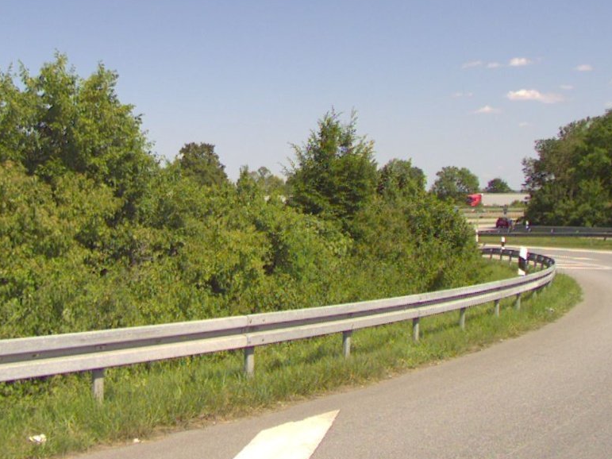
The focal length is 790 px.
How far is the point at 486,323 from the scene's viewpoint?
13.1 meters

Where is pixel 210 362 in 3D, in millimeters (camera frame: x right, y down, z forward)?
(-1366, 1819, 11192)

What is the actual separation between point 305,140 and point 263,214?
170 inches

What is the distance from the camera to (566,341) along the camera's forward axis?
40.8 feet

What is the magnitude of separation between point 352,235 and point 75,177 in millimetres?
10191

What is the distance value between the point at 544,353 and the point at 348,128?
10.8 metres

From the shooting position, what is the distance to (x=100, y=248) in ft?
41.7

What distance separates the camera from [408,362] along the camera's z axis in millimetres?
9794

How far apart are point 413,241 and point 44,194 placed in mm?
15435

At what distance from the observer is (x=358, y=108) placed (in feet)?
67.0

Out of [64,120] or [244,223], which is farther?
[244,223]

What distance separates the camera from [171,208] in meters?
13.8

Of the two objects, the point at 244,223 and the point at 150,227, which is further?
the point at 244,223

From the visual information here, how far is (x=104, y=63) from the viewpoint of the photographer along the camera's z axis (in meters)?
12.3

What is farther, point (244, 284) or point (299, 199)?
point (299, 199)

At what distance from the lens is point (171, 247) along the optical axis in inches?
546

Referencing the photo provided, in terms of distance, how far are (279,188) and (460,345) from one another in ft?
23.8

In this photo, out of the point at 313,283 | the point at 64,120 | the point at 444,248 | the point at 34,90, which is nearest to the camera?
the point at 64,120

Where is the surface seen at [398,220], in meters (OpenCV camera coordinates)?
(2.56, -0.26, 23.92)

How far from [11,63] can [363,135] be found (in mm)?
10151

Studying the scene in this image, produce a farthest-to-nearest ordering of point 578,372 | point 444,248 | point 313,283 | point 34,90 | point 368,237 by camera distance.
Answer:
point 444,248 > point 368,237 > point 313,283 > point 34,90 > point 578,372

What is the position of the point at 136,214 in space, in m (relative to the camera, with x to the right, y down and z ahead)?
(-2.85, -0.24, 13.07)

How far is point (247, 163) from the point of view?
17.3 metres
